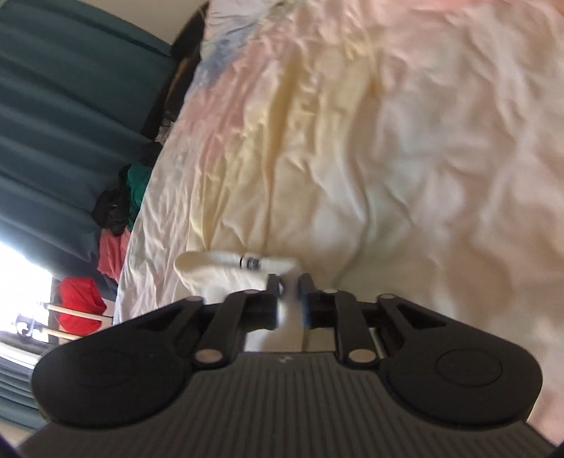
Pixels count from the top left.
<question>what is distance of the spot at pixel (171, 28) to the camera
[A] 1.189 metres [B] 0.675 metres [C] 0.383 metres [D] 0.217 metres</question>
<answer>[A]</answer>
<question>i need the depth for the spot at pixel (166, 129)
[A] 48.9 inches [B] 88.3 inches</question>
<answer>[A]</answer>
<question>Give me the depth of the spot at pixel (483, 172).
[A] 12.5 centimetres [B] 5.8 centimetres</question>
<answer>[A]</answer>
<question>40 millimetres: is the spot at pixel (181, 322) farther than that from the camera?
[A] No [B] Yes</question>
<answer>[B]</answer>
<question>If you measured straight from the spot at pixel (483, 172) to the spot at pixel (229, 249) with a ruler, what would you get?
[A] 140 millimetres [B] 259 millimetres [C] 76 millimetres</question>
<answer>[B]</answer>
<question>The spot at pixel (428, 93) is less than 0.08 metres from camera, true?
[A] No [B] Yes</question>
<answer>[A]</answer>
